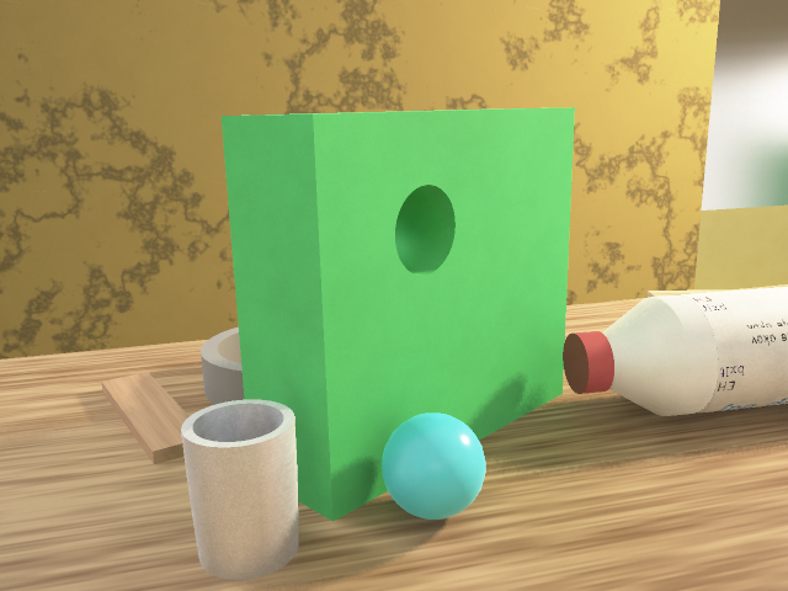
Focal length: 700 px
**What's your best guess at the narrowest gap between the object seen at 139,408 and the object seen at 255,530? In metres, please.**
0.066 metres

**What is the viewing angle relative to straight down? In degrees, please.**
75 degrees

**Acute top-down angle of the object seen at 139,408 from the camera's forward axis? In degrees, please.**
34 degrees

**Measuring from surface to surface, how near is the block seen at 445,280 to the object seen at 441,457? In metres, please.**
0.004 metres

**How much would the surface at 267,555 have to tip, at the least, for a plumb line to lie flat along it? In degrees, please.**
3 degrees

